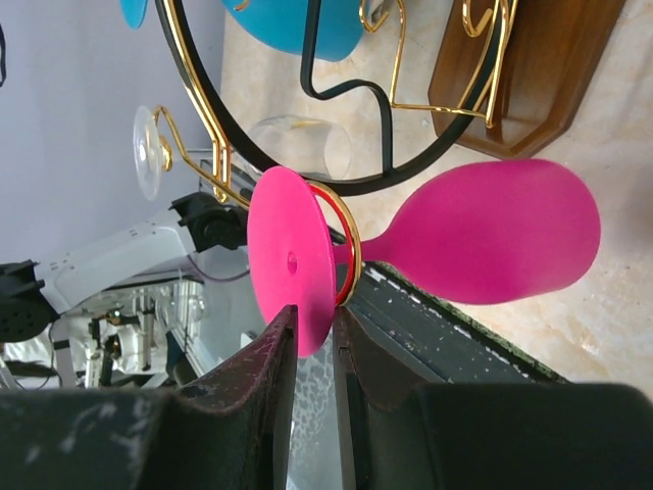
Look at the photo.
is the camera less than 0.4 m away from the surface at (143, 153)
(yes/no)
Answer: Yes.
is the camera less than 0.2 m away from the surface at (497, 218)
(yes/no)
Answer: Yes.
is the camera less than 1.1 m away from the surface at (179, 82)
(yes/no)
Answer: Yes.
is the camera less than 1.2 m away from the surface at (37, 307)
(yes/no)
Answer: Yes.
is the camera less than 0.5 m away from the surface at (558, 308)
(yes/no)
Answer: Yes.
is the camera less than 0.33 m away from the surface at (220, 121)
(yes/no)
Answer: Yes.
